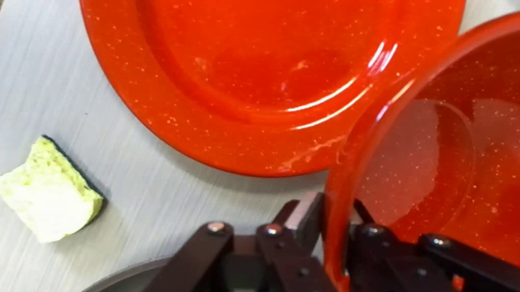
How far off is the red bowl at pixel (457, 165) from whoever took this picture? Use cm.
22.0 cm
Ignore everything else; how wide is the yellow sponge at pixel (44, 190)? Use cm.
5.5 cm
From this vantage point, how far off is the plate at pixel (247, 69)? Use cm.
27.6 cm
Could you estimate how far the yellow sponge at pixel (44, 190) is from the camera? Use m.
0.276 m
